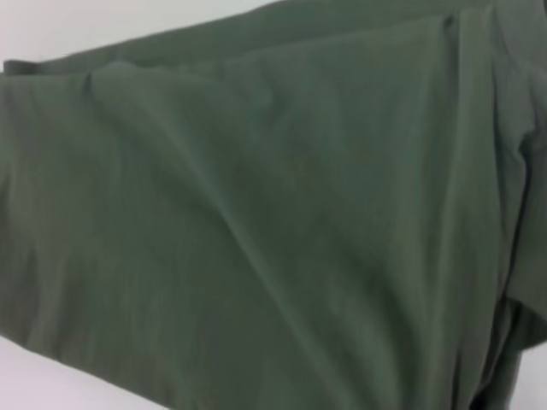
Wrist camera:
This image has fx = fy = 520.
[request] From the shirt @ (255, 223), how far is point (412, 91), in mm? Number only.
[reply] 101
[request] I want to know how far point (379, 387) is from point (3, 382). I need it in mm. Number only.
[reply] 259
[request] Quick one: how much further out is point (256, 167) than point (379, 387), in mm? Number only.
[reply] 67
[request] What's the distance to the shirt @ (255, 223) from the camera position, in mm? Number only.
[reply] 271
